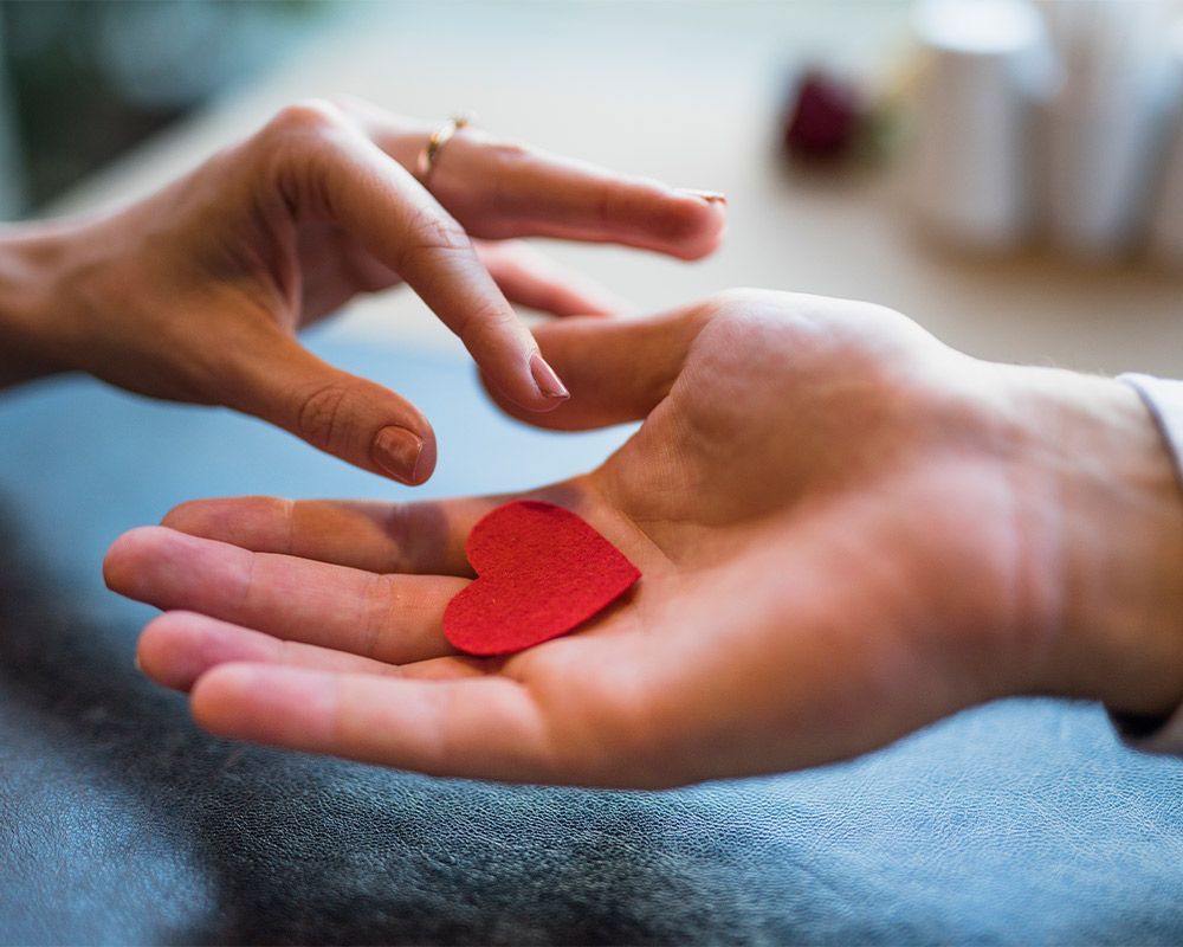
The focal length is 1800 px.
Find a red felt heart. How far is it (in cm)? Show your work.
Pixel: (534, 578)
Edge pixels: (444, 625), (607, 540)
Apparent size = sqrt((607 - 444)**2 + (625 - 540)**2) = 184 px
Actual size ~ 3.3 cm
Depth = focal length * actual size / apparent size = 1800 * 3.3 / 184 = 32.3 cm
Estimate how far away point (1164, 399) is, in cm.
30.6
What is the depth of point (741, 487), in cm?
32.3
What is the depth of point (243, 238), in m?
0.364
